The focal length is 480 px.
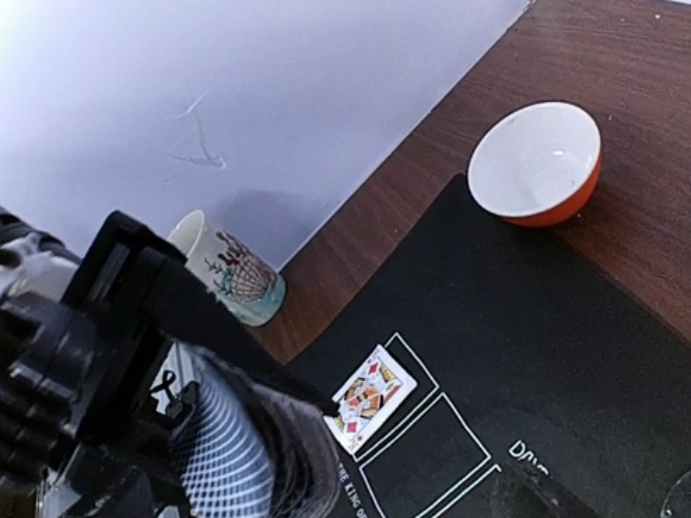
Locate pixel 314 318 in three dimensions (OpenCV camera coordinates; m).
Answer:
(-0.034, 0.065, 0.513)

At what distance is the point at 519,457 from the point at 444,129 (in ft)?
1.24

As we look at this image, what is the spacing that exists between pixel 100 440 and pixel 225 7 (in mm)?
499

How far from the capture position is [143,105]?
0.51 metres

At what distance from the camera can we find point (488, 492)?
290 millimetres

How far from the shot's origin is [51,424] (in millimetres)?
68

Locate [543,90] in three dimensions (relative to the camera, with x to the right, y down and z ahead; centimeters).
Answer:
(21.5, -17.8, 46.0)

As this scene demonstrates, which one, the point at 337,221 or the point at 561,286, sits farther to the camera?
the point at 337,221

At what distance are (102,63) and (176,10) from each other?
0.348 feet

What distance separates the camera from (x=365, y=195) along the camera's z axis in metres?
0.57

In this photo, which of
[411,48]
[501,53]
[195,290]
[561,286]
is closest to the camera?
[195,290]

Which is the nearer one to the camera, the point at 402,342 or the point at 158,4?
the point at 402,342

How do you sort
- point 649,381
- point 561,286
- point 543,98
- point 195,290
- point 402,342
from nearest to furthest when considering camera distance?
point 195,290 → point 649,381 → point 561,286 → point 402,342 → point 543,98

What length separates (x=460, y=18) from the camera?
597mm

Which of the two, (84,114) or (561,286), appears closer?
(561,286)

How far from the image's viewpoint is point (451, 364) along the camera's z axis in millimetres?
366

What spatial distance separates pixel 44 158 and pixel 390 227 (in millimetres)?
426

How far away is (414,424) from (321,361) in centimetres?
13.5

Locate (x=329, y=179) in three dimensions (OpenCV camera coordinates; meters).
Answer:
(-0.022, -0.108, 0.644)

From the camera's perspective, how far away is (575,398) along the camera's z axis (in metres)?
0.29

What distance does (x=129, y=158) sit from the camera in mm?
534

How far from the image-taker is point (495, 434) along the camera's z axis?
310mm

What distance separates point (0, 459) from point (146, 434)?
0.10 meters
